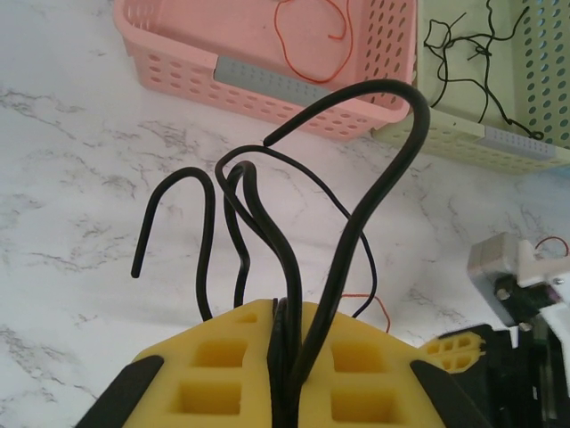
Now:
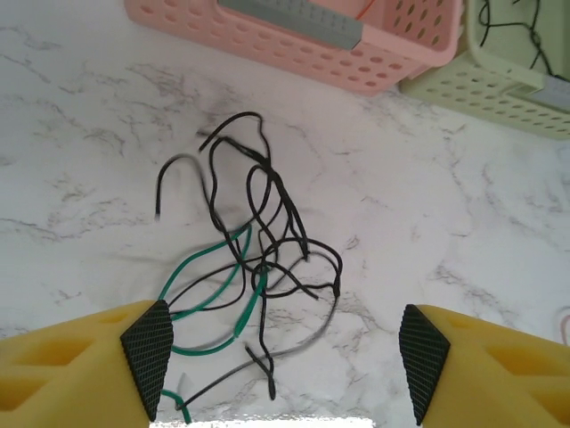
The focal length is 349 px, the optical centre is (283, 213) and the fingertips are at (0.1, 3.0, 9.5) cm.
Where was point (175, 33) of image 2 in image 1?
[178, 95]
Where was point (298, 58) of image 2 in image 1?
[281, 114]
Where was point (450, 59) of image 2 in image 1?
[404, 116]
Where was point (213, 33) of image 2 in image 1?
[210, 96]
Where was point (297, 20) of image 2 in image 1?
[277, 90]
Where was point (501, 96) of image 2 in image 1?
[456, 141]
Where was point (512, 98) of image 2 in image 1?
[465, 142]
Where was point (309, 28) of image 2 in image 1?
[286, 95]
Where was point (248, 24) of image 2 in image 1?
[238, 90]
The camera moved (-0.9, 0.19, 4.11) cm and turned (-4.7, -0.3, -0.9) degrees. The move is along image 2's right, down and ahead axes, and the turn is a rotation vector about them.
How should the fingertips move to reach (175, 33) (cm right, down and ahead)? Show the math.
Match in image 1: (178, 95)
Lens distortion: small
With the camera's turn undone = (178, 95) rotated by (4.7, 0.3, 0.9) degrees = (179, 61)
Parallax in y = 61 − 33 = 28 px
Pixels from centre = 61 − 213 = -152 px
Depth = (focal length × move down − pixels from centre × move ahead) ÷ parallax = (349 × 0.19 − (-152) × 4.11) ÷ 28 = (66.31 − (-624.72)) ÷ 28 = 691.03 ÷ 28 = 24.7 cm
Right of the camera ≈ -7.8 cm
Down from the camera ≈ -12.9 cm
Offset = (right, down, depth) − fingertips = (-7.8, -12.9, 24.7) − (0.1, 3.0, 9.5) = (-7.9, -15.9, 15.2) cm
Between the fingers? no
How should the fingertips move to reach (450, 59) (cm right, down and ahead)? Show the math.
Match in image 1: (404, 116)
Lens distortion: small
With the camera's turn undone = (404, 116) rotated by (4.7, 0.3, 0.9) degrees = (411, 86)
Parallax in x = 411 − 450 = -39 px
Pixels from centre = 411 − 283 = 128 px
Depth = (focal length × move right − pixels from centre × move ahead) ÷ parallax = (349 × (-0.9) − 128 × 4.11) ÷ (-39) = (-314.1 − 526.08) ÷ (-39) = -840.18 ÷ (-39) = 21.5 cm
Right of the camera ≈ 10.4 cm
Down from the camera ≈ -9.6 cm
Offset = (right, down, depth) − fingertips = (10.4, -9.6, 21.5) − (0.1, 3.0, 9.5) = (10.3, -12.6, 12.0) cm
Between the fingers? no
